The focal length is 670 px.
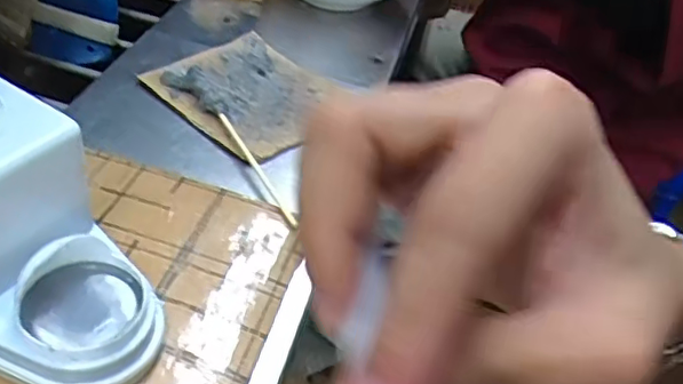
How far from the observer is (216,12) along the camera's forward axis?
72.6 cm

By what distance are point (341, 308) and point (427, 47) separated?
3.138 feet

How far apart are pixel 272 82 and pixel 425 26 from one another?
1.852 ft

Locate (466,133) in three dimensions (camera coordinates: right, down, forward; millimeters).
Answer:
(30, -14, 163)

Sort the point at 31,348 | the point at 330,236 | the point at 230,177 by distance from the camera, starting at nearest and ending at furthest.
the point at 330,236
the point at 31,348
the point at 230,177

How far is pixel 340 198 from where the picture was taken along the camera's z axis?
5.80 inches

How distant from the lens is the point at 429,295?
12.8cm

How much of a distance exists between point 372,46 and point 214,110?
0.239 metres

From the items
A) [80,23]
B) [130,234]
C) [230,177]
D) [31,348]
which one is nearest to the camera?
[31,348]

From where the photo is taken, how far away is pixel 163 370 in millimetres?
351

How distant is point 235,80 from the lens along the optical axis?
584 millimetres

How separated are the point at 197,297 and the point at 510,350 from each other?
27.8 cm

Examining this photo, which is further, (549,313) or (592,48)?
(592,48)

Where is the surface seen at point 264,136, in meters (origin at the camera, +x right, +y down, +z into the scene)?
(-0.062, -0.044, 0.528)

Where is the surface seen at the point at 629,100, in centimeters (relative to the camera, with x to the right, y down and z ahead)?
(28.6, -9.2, 69.3)

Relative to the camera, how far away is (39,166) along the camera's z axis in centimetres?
32.7

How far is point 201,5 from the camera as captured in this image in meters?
0.717

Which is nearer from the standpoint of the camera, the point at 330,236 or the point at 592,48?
the point at 330,236

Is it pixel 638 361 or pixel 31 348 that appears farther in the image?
pixel 31 348

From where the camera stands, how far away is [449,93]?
0.551 ft

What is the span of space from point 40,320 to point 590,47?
602 mm

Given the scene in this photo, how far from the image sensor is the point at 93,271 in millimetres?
363

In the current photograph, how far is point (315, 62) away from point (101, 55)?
0.223 m
